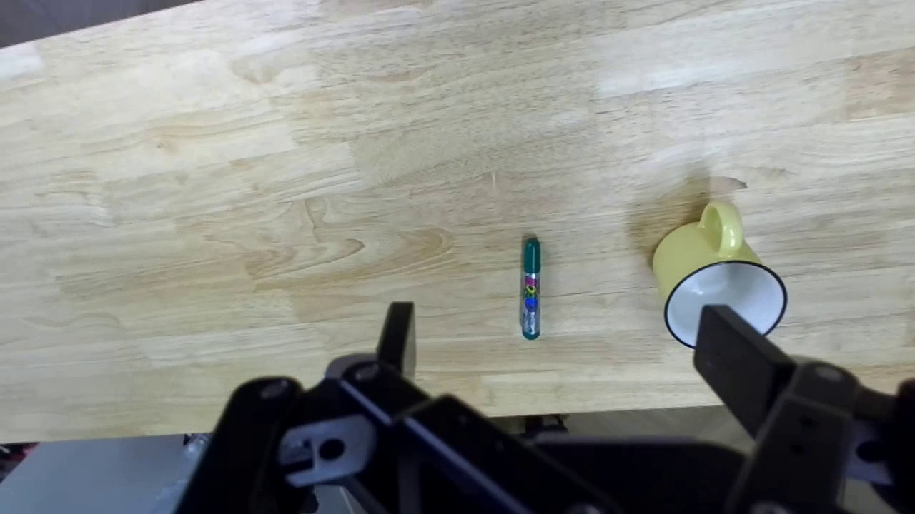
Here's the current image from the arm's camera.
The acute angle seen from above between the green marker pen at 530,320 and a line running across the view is 86 deg.
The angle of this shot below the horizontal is 59 deg.
